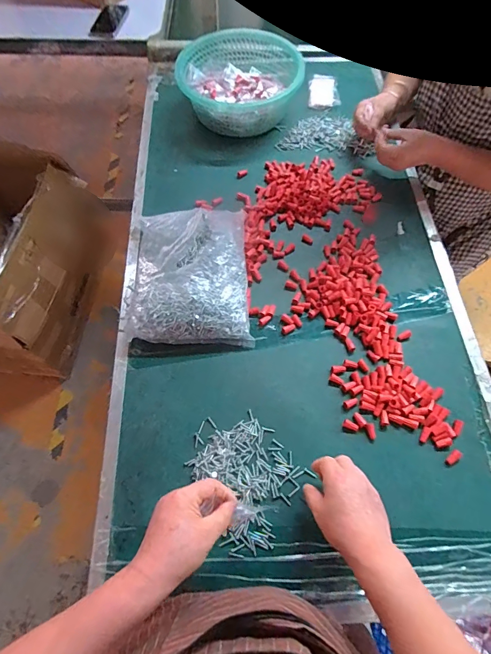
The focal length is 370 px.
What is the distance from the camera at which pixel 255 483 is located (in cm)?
52.5

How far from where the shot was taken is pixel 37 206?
48.00 inches

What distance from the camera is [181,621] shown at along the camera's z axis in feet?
1.164

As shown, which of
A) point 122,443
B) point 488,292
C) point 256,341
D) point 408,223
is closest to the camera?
point 122,443

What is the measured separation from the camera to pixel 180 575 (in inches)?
13.84

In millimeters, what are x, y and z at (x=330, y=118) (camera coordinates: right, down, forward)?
(201, -496, 881)

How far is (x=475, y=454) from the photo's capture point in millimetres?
543

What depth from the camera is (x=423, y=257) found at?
0.706 m

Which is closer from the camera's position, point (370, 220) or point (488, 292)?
point (370, 220)

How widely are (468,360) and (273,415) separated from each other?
33.8 centimetres

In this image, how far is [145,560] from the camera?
1.168 ft

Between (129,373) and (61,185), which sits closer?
(129,373)

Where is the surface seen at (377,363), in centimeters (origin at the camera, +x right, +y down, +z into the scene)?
(21.9, 6.0, 61.4)

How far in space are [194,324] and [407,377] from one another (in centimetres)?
35.2

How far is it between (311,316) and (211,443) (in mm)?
274

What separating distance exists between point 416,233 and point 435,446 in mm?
408

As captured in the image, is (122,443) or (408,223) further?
(408,223)

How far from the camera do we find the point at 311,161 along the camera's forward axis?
82.5cm

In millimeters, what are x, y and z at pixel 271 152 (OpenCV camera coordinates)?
(59, -390, 827)

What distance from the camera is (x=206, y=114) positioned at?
83.0cm

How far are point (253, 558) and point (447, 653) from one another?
24.9cm

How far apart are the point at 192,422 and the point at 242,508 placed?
14.2 cm

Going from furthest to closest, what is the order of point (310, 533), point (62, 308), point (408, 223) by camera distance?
point (62, 308)
point (408, 223)
point (310, 533)
